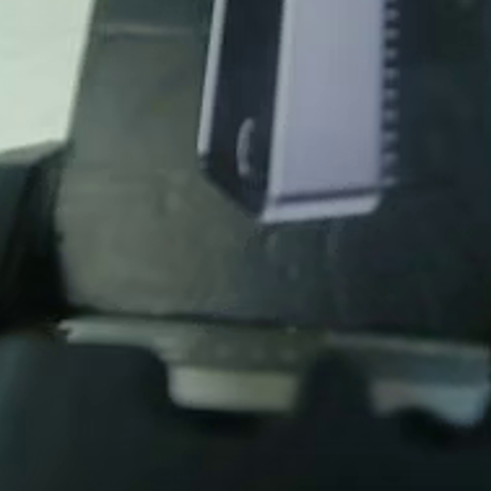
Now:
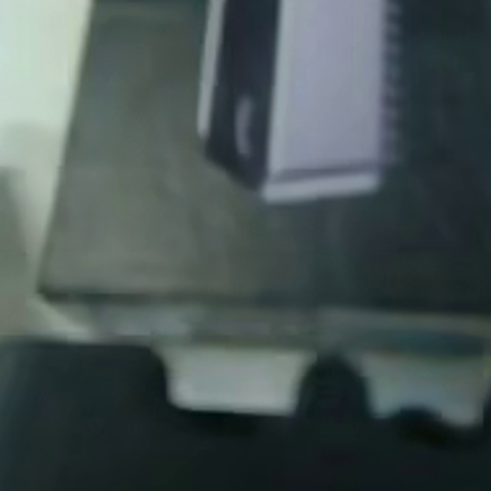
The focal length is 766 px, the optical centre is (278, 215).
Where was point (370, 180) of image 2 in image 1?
moved
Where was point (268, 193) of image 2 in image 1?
moved
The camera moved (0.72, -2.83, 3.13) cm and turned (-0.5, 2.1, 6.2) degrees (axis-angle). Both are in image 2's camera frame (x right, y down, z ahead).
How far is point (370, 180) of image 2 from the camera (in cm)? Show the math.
Same point in image 1: it moved, so can't triangulate
Depth ≈ 9.2 cm
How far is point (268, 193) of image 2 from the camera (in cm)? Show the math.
Same point in image 1: it moved, so can't triangulate
Depth ≈ 9.3 cm
